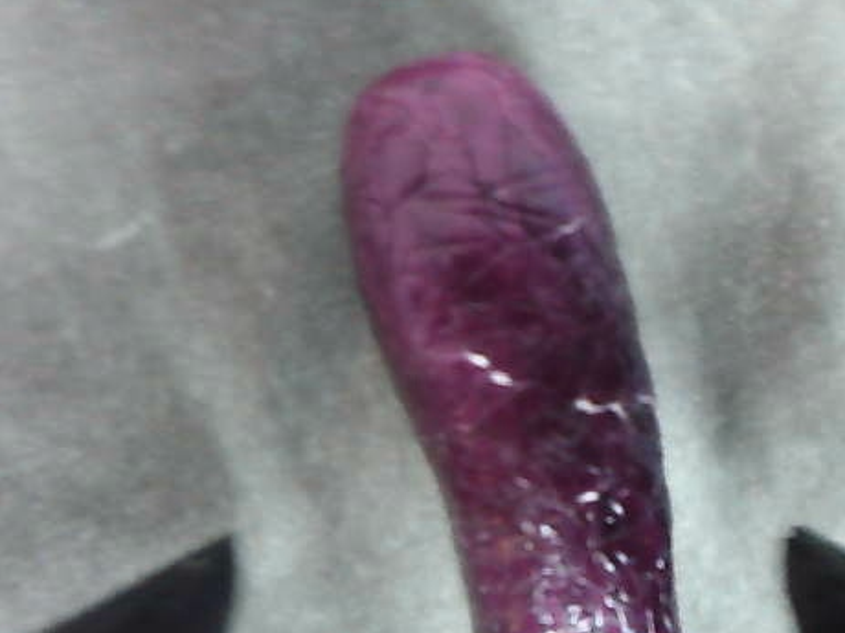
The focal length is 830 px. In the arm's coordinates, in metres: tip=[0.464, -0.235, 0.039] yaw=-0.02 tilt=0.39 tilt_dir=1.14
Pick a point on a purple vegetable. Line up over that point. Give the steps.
Purple vegetable: at (537, 444)
Where the gripper would land: (511, 558)
Offset right in the image ~ 0.002 m
Offset up in the image ~ 0.019 m
Image right, in the arm's axes = (cos(yaw), sin(yaw)) = (cos(-0.02), sin(-0.02)) = (1.000, -0.020)
Image up, in the arm's axes = (-sin(yaw), cos(yaw)) = (0.020, 1.000)
Move = offset right * image right + offset up * image up = 0.002 * (1.000, -0.020) + 0.019 * (0.020, 1.000) = (0.002, 0.019) m
Goal = tip + move = (0.464, -0.235) + (0.002, 0.019) = (0.466, -0.216) m
Distance to move = sqrt(0.002**2 + 0.019**2) = 0.019 m
Already lined up (within 0.02 m)? 0.019 < 0.02, so yes
